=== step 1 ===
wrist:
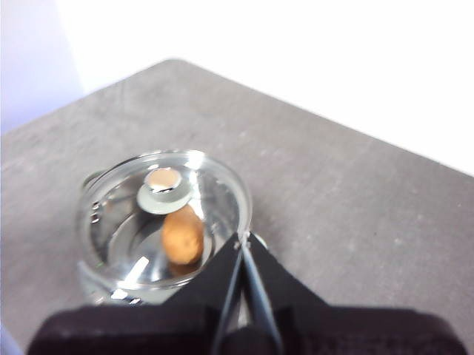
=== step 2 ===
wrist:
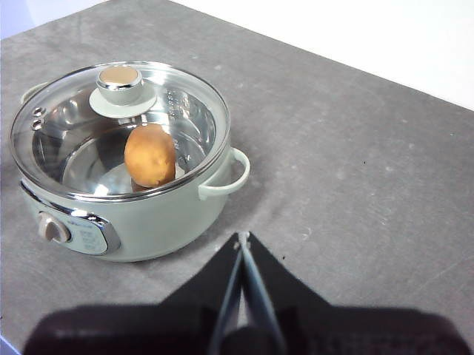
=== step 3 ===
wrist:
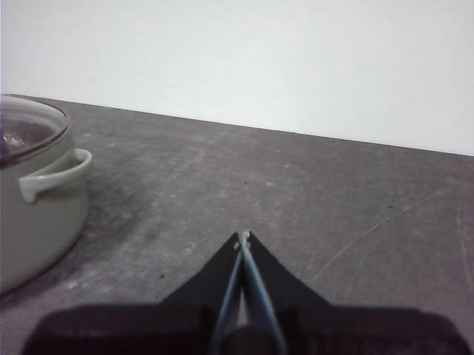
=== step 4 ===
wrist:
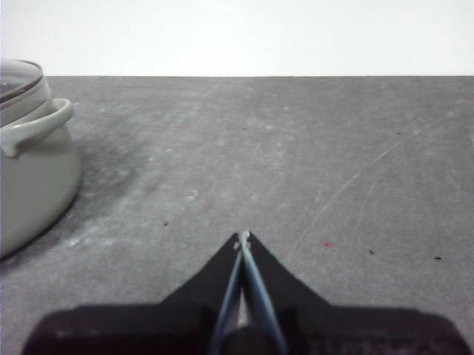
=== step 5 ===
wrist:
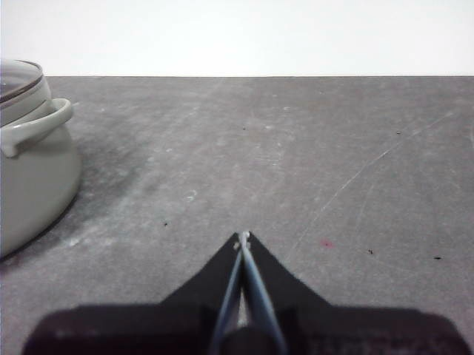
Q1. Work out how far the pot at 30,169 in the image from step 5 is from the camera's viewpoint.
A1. 28.8 centimeters

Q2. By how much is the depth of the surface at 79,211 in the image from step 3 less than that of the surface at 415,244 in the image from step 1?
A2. 23.7 centimeters

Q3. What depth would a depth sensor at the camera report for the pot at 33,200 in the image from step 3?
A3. 29.0 centimeters

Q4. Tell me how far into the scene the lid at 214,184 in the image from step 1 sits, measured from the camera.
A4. 53.1 centimeters

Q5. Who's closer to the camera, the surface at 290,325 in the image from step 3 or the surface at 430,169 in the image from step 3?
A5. the surface at 290,325 in the image from step 3

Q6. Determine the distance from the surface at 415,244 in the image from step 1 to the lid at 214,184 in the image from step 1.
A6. 37.5 centimeters

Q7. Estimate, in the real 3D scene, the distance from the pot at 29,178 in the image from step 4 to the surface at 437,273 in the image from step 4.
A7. 34.5 centimeters

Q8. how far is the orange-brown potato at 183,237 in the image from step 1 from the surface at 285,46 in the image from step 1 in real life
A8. 59.3 centimeters

